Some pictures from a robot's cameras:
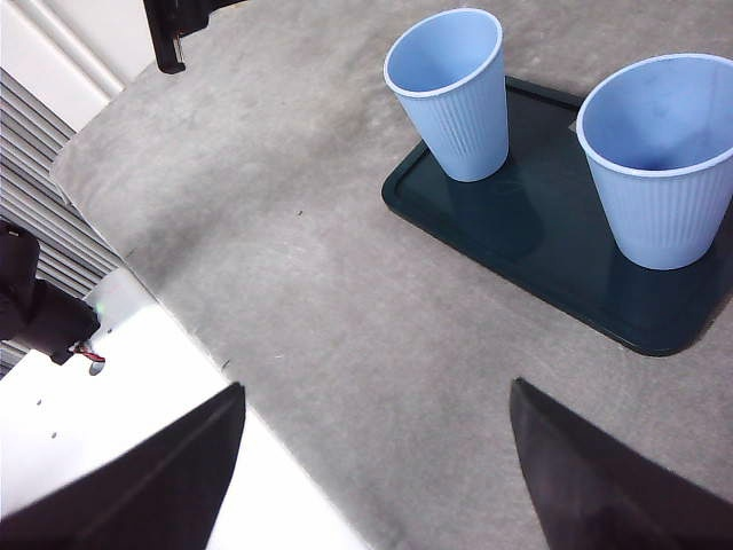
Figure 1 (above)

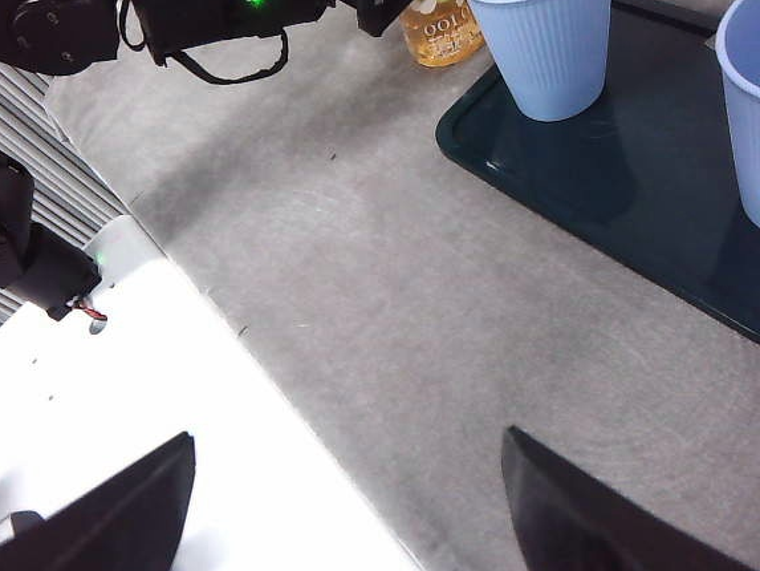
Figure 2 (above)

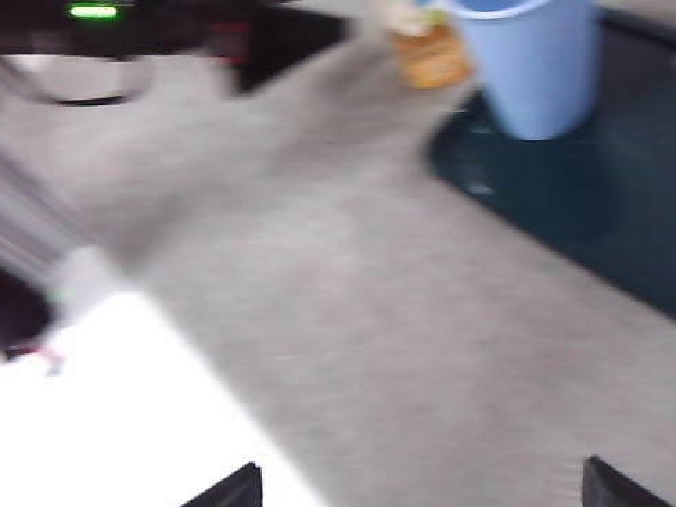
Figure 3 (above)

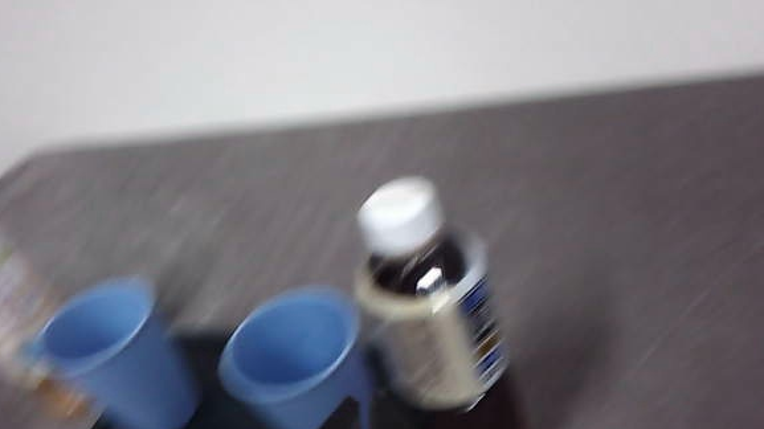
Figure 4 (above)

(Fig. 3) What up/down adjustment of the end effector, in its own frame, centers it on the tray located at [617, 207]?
up by 7 millimetres
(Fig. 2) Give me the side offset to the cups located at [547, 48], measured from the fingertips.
right by 111 millimetres
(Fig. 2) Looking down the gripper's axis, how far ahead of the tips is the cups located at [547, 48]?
258 millimetres
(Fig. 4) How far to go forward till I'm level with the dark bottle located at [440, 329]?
130 millimetres
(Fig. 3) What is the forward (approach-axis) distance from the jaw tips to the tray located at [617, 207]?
262 millimetres
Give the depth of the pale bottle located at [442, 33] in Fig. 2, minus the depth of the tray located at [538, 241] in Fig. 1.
60 millimetres
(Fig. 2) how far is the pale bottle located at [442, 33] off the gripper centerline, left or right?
right by 70 millimetres
